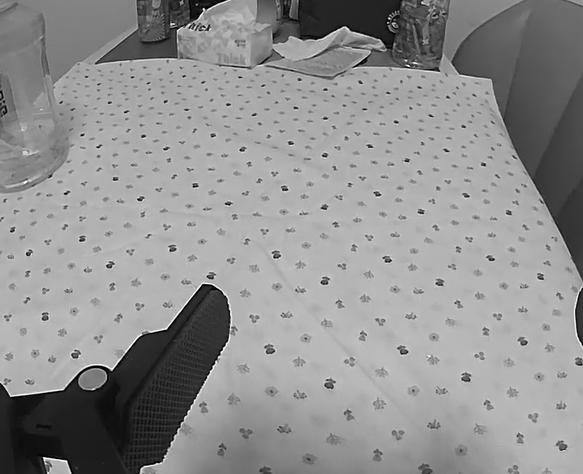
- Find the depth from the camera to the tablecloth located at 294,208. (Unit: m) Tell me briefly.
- Maybe 0.397 metres.
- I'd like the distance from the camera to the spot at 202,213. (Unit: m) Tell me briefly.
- That's 0.392 metres.
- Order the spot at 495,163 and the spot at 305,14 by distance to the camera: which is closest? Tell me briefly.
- The spot at 495,163 is in front.
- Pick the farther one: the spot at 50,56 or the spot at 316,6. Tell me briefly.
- The spot at 50,56, I'd say.
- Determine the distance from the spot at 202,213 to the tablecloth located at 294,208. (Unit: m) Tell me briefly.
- ~0.084 metres
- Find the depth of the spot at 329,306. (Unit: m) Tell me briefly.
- Depth: 0.316 metres.
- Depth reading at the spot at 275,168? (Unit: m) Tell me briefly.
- Maybe 0.443 metres.
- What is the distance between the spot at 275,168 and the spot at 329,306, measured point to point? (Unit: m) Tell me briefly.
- 0.180 metres
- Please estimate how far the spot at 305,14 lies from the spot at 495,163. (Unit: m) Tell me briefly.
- My estimate is 0.464 metres.
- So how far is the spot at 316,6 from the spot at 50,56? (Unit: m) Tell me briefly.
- 0.916 metres or so.
